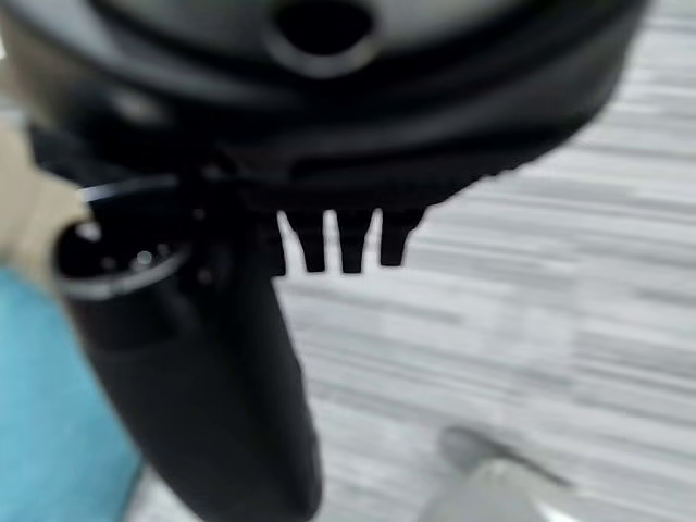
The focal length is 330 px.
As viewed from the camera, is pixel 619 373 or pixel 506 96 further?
pixel 619 373

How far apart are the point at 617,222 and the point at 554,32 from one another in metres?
0.87

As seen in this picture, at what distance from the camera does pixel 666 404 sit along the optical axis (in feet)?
1.85

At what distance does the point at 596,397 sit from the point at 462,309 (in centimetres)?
27.3

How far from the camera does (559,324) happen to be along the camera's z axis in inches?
25.47

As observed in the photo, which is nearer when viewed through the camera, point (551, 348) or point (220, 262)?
point (220, 262)

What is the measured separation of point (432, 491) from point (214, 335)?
0.63 metres

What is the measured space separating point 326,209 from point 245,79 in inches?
1.22

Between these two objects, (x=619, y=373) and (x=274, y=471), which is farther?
(x=619, y=373)

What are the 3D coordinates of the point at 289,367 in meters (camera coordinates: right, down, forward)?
(-0.015, 0.025, 0.088)

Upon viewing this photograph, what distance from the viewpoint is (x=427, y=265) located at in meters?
0.70

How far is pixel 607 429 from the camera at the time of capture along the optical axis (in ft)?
1.86

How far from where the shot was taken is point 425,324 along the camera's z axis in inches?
25.79

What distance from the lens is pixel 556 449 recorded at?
1.880ft

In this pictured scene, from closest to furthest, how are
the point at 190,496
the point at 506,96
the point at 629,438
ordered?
the point at 506,96, the point at 190,496, the point at 629,438

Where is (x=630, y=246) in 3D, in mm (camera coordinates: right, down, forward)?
(593, -54, 687)

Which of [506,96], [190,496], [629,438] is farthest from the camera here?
[629,438]

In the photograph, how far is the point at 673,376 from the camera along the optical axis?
57.5 centimetres

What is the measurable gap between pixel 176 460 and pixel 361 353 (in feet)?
2.00

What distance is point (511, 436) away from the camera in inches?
23.52

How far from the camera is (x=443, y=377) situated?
0.61 metres

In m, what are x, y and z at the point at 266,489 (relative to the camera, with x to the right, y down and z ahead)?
(-0.021, 0.058, 0.088)

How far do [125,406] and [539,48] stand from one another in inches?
3.96
